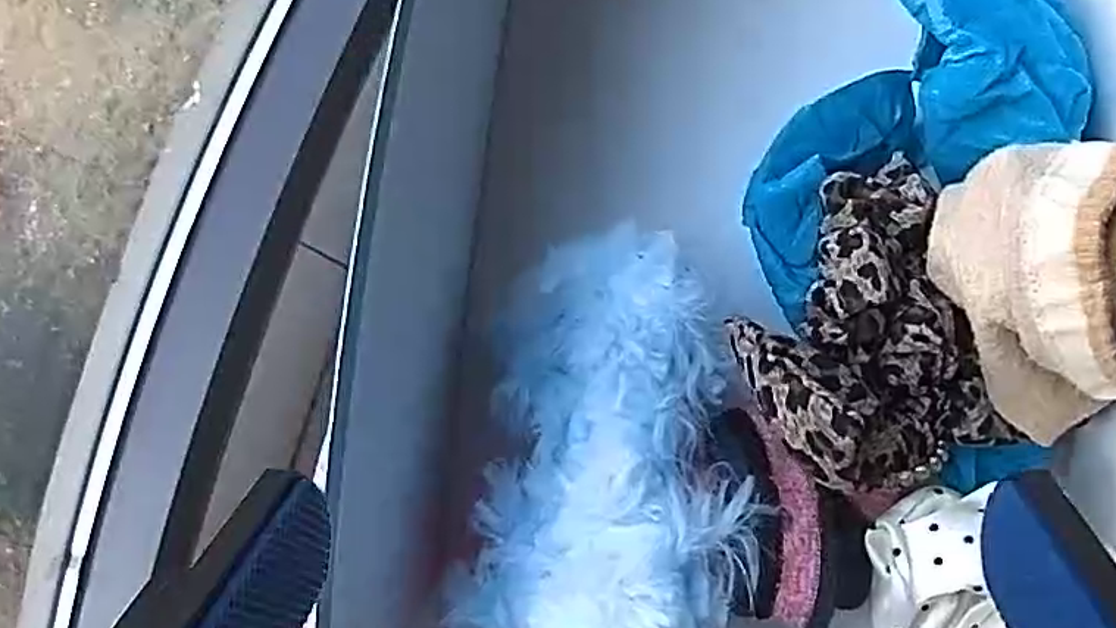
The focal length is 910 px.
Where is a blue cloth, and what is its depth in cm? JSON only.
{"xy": [1006, 74], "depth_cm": 23.2}
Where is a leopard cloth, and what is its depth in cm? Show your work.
Location: (875, 391)
Endpoints: (819, 227), (903, 485)
Size in the image = sqrt((903 - 819)^2 + (485 - 227)^2) = 271 px
Actual size ≈ 7.5 cm
Distance = focal length * actual size / size in the image = 910 * 7.5 / 271 = 25.2 cm
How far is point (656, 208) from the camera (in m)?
0.29
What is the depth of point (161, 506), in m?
0.64
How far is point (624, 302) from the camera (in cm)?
24.3
